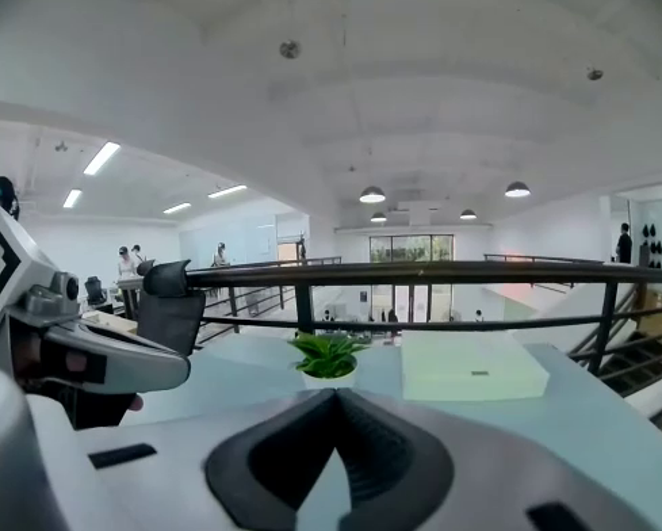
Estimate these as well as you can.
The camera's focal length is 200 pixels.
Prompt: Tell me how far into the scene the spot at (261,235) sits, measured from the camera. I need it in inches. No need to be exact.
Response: The depth is 220 in.

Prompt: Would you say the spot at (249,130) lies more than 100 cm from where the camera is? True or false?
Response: true

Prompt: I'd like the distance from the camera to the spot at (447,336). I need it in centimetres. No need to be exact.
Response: 49 cm, roughly.

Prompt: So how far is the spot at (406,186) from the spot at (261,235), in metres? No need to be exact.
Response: Best guess: 4.62 m.

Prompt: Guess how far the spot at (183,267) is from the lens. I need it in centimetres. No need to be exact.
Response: Somewhere near 79 cm.

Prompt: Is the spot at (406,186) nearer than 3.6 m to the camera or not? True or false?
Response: false

